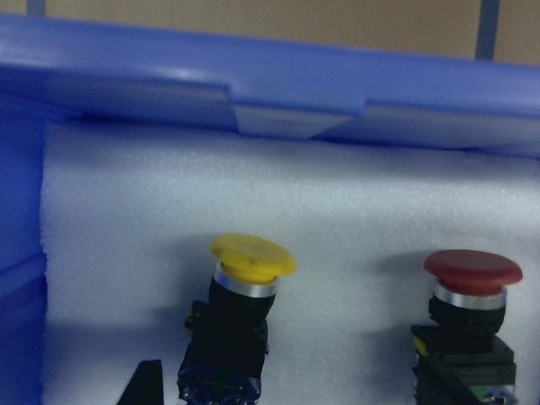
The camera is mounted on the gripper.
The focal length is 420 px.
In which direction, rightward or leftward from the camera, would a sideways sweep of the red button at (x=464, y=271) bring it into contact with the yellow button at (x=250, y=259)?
Leftward
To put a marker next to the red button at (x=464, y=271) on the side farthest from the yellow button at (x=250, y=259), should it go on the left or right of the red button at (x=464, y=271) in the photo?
Right
